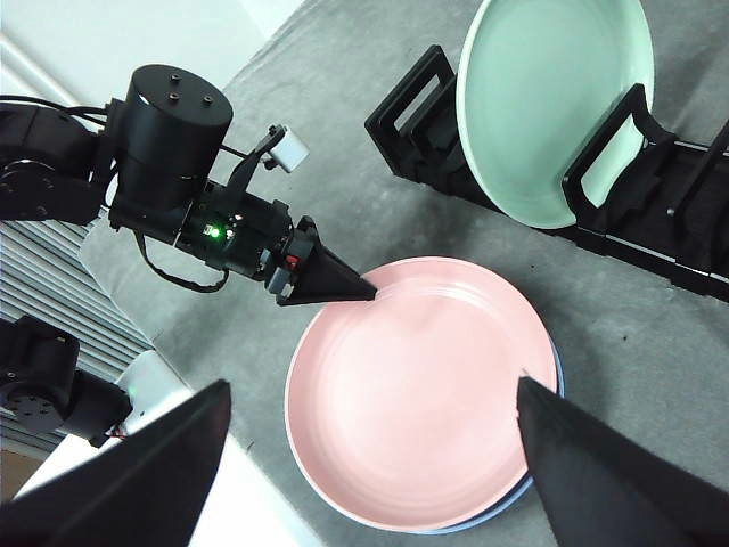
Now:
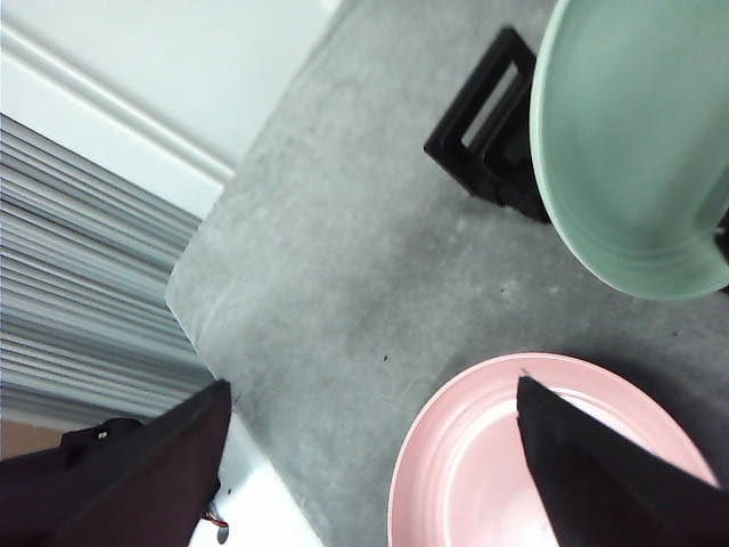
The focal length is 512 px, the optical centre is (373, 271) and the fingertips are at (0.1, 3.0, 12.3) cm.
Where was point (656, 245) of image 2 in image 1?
[529, 194]
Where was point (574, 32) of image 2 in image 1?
[489, 31]
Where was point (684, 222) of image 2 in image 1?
[546, 183]
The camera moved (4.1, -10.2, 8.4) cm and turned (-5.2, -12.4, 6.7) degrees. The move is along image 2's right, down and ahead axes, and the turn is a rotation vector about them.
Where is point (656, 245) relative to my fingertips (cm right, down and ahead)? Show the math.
Match in image 1: (529, 194)
Lens distortion: small
Without the rotation = (529, 194) rotated by (5.2, 12.4, -6.7) degrees = (651, 109)
Parallax in y = 109 - 245 = -136 px
Pixels from centre = 109 - 271 = -162 px
Depth = (focal length × move down - pixels from centre × move ahead) / parallax = (512 × (-10.2) - (-162) × 8.4) / (-136) = (-5222.4 - (-1360.8)) / (-136) = -3861.6 / (-136) = 28.4 cm
Right of the camera = (x - centre x) × depth / focal length = (656 - 373) × 28.4 / 512 = 15.7 cm
Down from the camera = (y - centre y) × depth / focal length = (245 - 271) × 28.4 / 512 = -1.4 cm
From the fingertips = (right, down, depth) - fingertips = (15.7, -1.4, 28.4) - (0.1, 3.0, 12.3) = (15.6, -4.4, 16.1) cm
Between the fingers? no
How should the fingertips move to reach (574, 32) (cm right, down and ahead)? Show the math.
Match in image 1: (489, 31)
Lens distortion: small
Without the rotation = (489, 31) rotated by (5.2, 12.4, -6.7) degrees = (586, -70)
Parallax in y = -70 - 32 = -102 px
Pixels from centre = -70 - 271 = -341 px
Depth = (focal length × move down - pixels from centre × move ahead) / parallax = (512 × (-10.2) - (-341) × 8.4) / (-102) = (-5222.4 - (-2864.4)) / (-102) = -2358 / (-102) = 23.1 cm
Right of the camera = (x - centre x) × depth / focal length = (574 - 373) × 23.1 / 512 = 9.1 cm
Down from the camera = (y - centre y) × depth / focal length = (32 - 271) × 23.1 / 512 = -10.8 cm
From the fingertips = (right, down, depth) - fingertips = (9.1, -10.8, 23.1) - (0.1, 3.0, 12.3) = (9.0, -13.8, 10.8) cm
Between the fingers? no
